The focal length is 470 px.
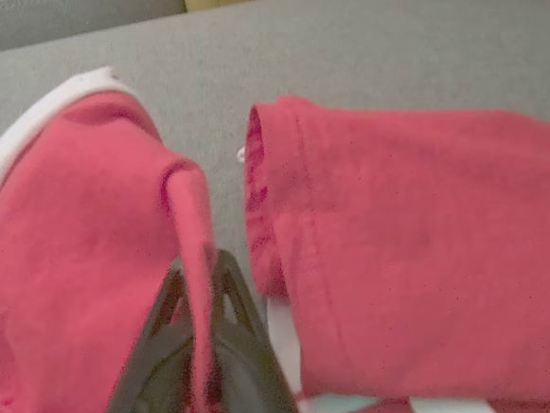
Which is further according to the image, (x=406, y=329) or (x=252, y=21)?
(x=252, y=21)

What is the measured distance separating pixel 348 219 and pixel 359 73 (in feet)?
0.488

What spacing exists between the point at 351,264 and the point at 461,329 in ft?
0.143

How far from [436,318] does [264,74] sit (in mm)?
193

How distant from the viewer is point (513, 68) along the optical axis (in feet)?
1.058

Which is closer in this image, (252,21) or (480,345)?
(480,345)

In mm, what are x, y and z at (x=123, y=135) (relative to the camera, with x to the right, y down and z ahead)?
(-39, -19, 118)

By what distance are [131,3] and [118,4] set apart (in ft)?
0.045

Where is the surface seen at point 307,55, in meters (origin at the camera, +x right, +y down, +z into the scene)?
(0.020, -0.100, 0.322)

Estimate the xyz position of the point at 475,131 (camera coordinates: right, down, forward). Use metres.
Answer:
(0.089, -0.034, 0.229)

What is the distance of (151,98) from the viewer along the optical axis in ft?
0.958

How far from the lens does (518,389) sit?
0.168 meters

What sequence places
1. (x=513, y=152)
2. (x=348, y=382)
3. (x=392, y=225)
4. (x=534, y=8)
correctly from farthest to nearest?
(x=534, y=8)
(x=513, y=152)
(x=392, y=225)
(x=348, y=382)

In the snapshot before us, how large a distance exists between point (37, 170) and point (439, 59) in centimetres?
27.9

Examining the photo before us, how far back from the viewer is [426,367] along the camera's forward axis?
0.167 meters

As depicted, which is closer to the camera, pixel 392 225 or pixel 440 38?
pixel 392 225

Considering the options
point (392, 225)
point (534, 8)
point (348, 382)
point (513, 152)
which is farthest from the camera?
point (534, 8)

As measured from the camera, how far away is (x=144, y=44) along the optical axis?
332 millimetres

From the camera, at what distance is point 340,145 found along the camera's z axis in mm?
202

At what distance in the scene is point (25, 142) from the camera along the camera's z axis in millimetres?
123

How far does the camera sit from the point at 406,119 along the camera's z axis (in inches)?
8.75

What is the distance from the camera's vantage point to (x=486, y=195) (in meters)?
0.206

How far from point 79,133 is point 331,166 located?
10.8cm
